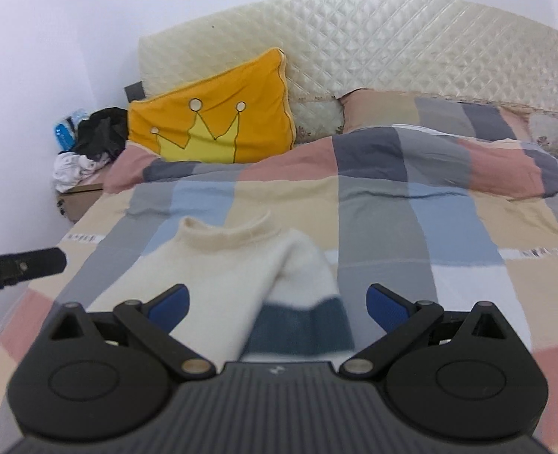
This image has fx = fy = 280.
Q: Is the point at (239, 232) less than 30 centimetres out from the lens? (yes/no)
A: no
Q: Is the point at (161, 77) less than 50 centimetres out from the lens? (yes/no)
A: no
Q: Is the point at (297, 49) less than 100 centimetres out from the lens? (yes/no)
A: yes
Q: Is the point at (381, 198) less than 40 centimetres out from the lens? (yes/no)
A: no
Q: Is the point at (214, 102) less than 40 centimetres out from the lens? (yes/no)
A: no
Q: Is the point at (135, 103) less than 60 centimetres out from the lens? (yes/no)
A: no
